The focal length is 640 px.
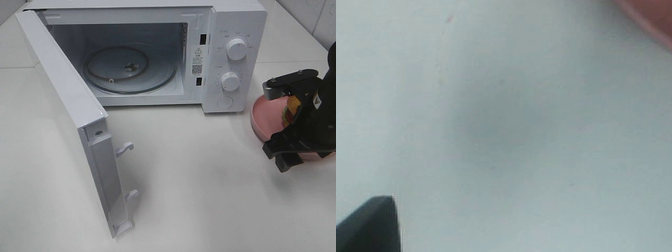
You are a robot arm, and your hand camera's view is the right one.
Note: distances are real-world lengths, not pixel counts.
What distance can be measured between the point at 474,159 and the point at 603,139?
0.136 feet

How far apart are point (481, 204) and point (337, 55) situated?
6.2cm

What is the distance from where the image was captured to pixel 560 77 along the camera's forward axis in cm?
19.2

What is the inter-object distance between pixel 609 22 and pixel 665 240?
7.7 centimetres

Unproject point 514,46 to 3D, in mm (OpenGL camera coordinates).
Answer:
(3, 24, -187)

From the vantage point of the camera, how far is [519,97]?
19.2cm

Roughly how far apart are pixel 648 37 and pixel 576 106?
0.102ft

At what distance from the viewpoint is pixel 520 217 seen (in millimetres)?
201

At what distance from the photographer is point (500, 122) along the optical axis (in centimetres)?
19.2

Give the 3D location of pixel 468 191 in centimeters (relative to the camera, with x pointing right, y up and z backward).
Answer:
(-1.1, -2.0, -19.6)

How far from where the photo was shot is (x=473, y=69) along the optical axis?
0.613ft

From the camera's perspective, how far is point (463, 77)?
0.19 meters

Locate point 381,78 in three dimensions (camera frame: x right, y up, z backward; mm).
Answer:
(-35, 13, -182)

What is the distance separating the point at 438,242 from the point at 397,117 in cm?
4.2

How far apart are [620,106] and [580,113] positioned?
13mm

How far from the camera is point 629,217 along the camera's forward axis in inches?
8.19

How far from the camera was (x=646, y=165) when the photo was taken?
0.20 m

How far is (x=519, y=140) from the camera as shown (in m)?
0.20
